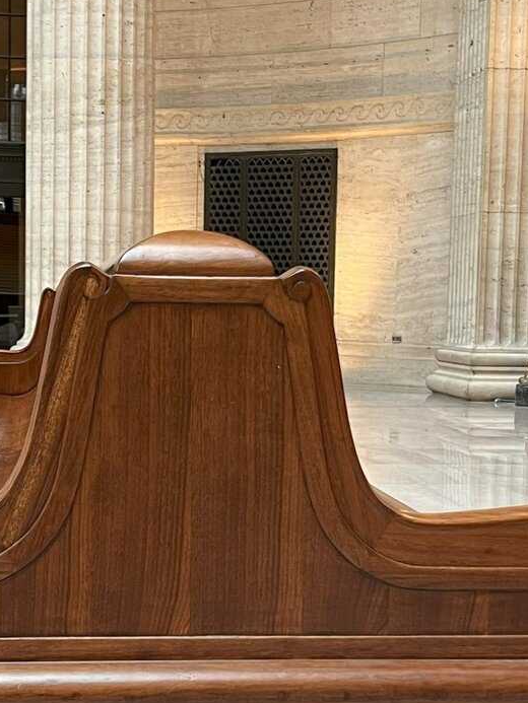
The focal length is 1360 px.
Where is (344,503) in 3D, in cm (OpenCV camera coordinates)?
(12, 23, 206)

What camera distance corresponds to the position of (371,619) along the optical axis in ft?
6.84

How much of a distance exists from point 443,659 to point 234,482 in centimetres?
43

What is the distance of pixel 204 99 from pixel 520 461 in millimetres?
8840

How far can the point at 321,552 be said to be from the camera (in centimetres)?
207

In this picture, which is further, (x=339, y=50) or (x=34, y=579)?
(x=339, y=50)

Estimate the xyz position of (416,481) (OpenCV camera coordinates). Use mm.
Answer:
(828, 708, 7399)

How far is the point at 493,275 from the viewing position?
44.4 ft

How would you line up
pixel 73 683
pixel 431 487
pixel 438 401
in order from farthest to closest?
pixel 438 401, pixel 431 487, pixel 73 683

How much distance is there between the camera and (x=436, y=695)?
6.64 ft

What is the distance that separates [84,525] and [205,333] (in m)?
0.34

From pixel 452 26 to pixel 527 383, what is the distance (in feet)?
14.1

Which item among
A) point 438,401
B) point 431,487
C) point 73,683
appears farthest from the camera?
point 438,401

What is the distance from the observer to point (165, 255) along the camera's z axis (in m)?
2.11

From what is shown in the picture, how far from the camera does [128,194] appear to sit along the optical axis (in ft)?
35.8

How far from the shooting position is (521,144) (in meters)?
13.5

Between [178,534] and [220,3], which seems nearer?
[178,534]

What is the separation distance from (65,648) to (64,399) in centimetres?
37

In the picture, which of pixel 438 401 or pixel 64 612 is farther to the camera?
pixel 438 401

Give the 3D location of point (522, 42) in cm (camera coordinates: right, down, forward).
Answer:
(250, -299, 1344)

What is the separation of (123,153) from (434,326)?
5.21m

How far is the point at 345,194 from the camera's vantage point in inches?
616

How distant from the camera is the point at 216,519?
2049 mm
